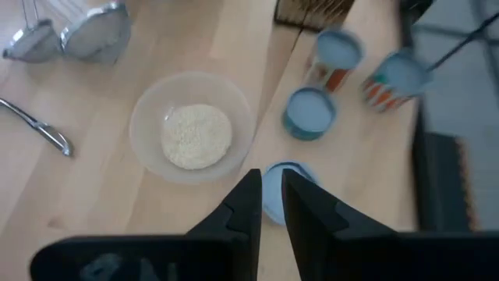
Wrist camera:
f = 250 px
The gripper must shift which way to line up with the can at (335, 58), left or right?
That's right.

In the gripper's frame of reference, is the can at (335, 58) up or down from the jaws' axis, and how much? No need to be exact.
You'd move 4 cm up.

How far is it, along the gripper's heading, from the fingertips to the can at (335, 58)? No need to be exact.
It's 23 cm.

